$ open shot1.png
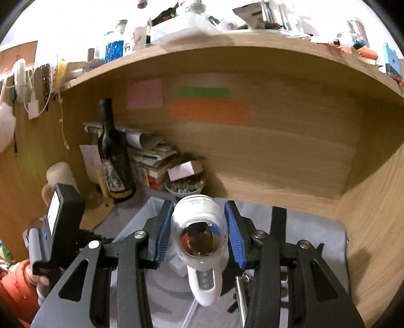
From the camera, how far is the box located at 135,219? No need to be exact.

26 cm.

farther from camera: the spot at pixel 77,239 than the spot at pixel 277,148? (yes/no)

No.

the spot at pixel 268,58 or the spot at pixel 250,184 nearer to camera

The spot at pixel 268,58.

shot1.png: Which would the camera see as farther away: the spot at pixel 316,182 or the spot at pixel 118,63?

The spot at pixel 316,182.

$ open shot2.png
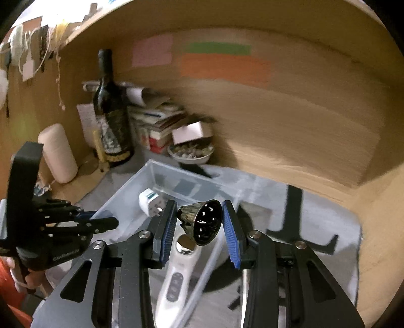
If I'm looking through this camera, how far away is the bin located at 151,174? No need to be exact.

27 cm.

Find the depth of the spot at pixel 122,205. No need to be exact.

21 cm.

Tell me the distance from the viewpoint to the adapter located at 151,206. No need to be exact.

24 cm.

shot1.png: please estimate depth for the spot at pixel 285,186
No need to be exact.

37 cm.

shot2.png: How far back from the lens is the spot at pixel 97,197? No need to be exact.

28 cm.

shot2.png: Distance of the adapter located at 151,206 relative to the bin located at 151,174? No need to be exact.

6 cm.

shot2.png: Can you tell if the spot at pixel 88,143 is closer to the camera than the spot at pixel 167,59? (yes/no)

No.

